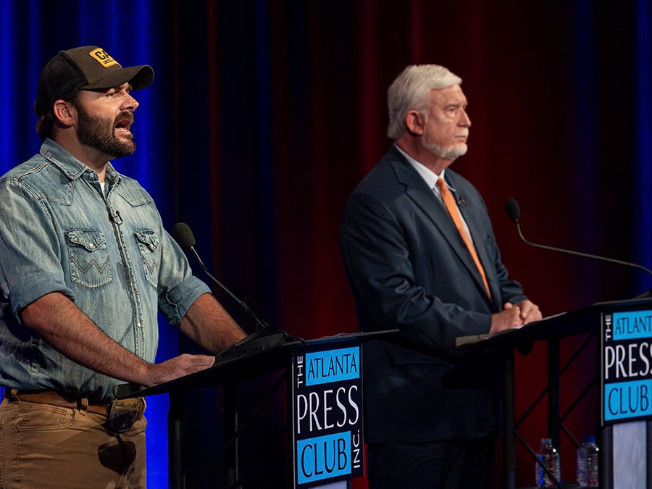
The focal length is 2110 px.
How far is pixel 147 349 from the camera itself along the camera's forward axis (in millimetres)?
4814

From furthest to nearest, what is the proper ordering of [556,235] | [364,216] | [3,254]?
[556,235] → [364,216] → [3,254]

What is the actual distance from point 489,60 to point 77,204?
4882 millimetres

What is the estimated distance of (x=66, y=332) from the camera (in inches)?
166

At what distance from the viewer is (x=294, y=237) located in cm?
845

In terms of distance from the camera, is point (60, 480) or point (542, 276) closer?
point (60, 480)

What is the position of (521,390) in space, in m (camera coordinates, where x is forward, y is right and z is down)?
(9.12, 0.85, 0.63)

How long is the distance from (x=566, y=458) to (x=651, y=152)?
1.37m

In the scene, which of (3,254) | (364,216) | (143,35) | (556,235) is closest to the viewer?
(3,254)

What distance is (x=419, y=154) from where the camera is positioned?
6.49 m

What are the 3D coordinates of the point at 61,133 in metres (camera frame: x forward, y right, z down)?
(4.88, -0.61, -0.26)

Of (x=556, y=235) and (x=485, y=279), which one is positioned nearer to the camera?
(x=485, y=279)

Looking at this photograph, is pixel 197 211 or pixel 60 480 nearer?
pixel 60 480

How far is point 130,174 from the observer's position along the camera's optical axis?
301 inches

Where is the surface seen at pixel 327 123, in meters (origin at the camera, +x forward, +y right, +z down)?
(8.72, 0.01, -0.50)

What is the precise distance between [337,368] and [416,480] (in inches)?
64.7

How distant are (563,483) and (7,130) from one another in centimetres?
238

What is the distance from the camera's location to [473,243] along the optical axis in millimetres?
6383

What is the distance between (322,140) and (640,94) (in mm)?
1442

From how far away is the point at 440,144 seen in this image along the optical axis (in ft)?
21.0

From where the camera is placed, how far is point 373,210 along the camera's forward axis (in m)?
6.11

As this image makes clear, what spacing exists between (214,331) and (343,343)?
0.58 metres

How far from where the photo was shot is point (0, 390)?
728cm
